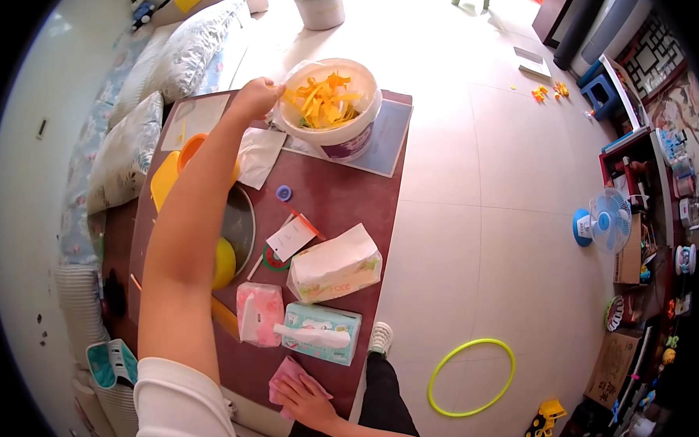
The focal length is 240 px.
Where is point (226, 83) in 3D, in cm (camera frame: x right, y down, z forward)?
(-83.1, -90.5, 128.5)

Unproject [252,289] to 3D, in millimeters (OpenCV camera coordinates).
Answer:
(-186, 136, 423)

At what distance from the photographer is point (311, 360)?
0.426m

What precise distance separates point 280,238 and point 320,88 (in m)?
0.283

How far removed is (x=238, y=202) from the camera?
1.635 feet

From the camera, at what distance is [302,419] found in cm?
34.9

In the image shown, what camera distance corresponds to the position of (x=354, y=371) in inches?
16.35

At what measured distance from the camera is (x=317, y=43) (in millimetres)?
1215

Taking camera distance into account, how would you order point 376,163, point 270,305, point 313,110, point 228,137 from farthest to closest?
point 376,163, point 270,305, point 313,110, point 228,137

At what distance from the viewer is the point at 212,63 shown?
1070 mm

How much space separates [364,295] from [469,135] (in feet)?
3.669

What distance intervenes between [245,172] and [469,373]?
136.6 cm

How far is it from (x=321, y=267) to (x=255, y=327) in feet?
0.655

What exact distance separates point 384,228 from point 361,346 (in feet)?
0.775

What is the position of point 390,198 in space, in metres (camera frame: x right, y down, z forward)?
(0.077, -0.038, 0.452)

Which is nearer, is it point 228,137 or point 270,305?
point 228,137

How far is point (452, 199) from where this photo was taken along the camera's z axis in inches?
43.92

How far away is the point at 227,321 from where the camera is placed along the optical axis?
46.8 cm

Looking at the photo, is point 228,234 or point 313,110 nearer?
point 313,110

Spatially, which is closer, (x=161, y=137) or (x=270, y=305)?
(x=270, y=305)

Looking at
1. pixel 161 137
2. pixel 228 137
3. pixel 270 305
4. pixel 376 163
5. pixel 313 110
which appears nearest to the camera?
pixel 228 137

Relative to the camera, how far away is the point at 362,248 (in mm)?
384

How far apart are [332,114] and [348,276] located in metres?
0.263
